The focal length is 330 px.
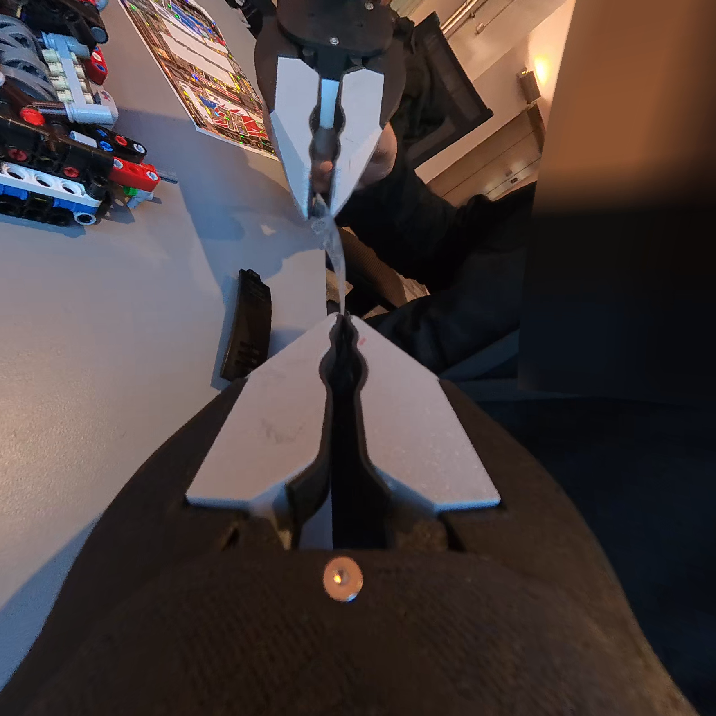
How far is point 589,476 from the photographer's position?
0.197 metres

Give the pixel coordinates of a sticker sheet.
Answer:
(203, 66)

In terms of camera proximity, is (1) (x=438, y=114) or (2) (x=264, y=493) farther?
(1) (x=438, y=114)

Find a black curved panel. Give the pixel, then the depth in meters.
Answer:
[248,325], 0.188 meters

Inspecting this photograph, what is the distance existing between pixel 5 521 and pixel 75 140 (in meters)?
0.137

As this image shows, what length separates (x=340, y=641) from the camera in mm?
45

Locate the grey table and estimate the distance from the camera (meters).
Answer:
(80, 338), 0.129 meters

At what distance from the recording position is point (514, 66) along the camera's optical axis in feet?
14.432

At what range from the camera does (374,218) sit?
36.1 centimetres

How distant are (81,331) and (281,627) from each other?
14.1 centimetres

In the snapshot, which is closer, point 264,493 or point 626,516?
point 264,493

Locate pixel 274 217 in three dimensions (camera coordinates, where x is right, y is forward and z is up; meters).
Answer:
(-0.077, 0.294, 0.129)

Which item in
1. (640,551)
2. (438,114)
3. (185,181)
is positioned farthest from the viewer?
(438,114)

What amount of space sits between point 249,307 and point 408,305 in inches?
6.94

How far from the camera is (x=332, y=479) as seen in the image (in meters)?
0.223

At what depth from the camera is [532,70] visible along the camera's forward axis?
439.9cm

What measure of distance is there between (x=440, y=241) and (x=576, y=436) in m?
0.279

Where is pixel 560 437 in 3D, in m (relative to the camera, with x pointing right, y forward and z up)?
(0.126, 0.213, -0.049)

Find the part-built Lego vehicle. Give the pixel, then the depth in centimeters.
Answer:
(38, 134), 11.2 centimeters

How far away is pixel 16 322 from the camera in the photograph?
0.114 m

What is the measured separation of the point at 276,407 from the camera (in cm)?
8.6
